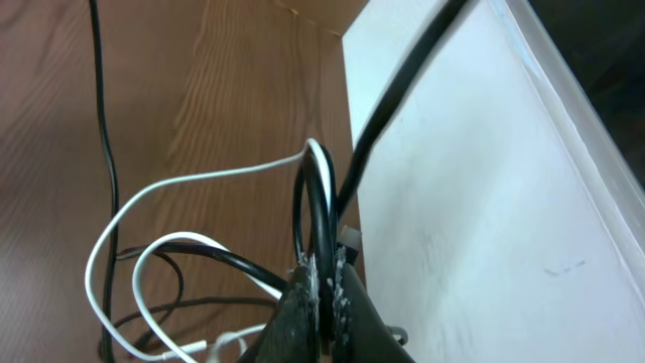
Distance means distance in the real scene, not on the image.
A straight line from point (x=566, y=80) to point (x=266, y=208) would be 17.4 inches long.
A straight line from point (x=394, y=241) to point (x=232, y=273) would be 10.2 inches long.
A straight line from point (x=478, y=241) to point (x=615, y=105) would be 8.3 inches long.
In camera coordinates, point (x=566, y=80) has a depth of 15.3 inches.
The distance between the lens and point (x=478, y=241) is 15.9 inches.
